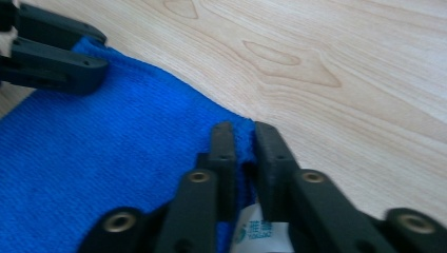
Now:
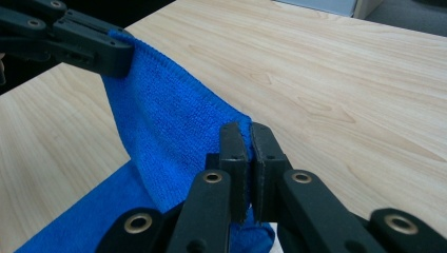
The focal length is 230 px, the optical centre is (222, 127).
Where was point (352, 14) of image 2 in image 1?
out of view
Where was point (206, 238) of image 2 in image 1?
on the gripper
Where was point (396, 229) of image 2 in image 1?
on the gripper
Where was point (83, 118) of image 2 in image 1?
out of view
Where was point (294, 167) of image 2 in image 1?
hidden
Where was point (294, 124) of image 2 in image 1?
[235, 98]
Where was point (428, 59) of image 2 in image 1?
out of view
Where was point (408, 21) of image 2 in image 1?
out of view
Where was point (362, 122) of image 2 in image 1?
[352, 85]
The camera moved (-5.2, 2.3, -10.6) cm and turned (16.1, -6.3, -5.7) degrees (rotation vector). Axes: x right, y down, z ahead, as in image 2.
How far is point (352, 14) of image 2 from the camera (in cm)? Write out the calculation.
In image 1: out of view, so can't triangulate
Depth ≈ 126.4 cm
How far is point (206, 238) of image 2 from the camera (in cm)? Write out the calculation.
In image 1: it moves with the camera, so can't triangulate
Depth ≈ 4.8 cm
